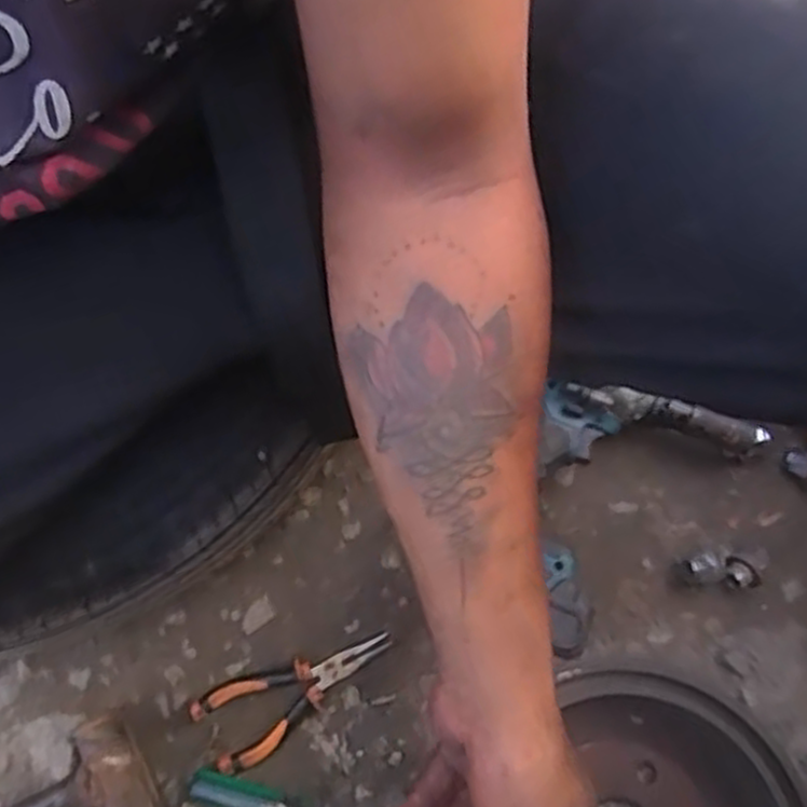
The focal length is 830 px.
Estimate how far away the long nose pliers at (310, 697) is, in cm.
61.5
